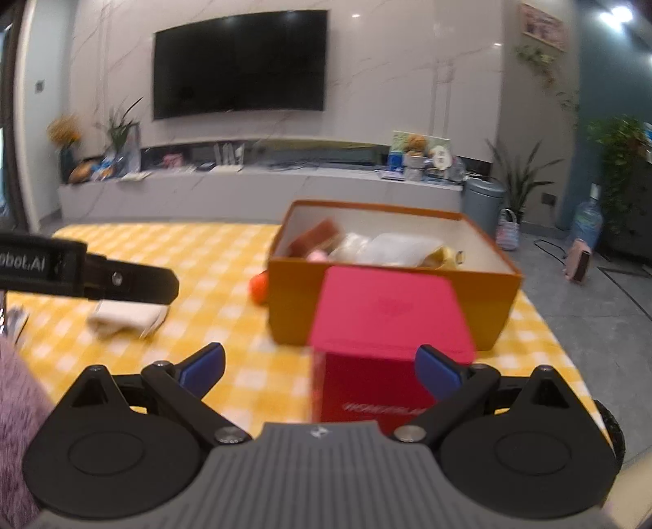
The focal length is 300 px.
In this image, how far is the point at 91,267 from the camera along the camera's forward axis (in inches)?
3.94

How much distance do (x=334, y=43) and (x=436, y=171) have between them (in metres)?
1.048

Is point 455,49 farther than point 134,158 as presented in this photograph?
No

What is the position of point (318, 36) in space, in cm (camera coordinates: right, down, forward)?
(-2.7, -141.8, 141.9)

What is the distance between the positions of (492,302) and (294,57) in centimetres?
182.1

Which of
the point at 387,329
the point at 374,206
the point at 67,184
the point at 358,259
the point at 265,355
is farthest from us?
the point at 67,184

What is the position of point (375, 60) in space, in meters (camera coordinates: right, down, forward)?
(0.325, -1.340, 1.549)

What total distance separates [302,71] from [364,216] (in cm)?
155.3

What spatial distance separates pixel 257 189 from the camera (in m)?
1.781

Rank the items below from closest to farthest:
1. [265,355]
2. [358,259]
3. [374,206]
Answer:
[265,355] → [358,259] → [374,206]

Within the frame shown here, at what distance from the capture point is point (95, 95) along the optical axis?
1.666 meters

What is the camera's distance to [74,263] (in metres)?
0.089

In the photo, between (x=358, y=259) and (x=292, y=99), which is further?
(x=292, y=99)

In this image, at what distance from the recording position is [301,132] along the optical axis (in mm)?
1836

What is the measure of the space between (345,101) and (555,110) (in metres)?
1.569

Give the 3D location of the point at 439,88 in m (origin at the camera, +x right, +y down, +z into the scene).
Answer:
(0.749, -1.192, 1.598)

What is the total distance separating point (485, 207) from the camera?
148.5 cm

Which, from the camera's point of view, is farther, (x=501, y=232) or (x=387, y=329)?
(x=501, y=232)

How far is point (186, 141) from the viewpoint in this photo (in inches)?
74.35

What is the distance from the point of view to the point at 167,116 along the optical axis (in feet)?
5.578

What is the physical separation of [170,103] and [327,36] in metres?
1.121

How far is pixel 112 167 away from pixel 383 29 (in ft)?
7.023

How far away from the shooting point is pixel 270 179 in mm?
1747
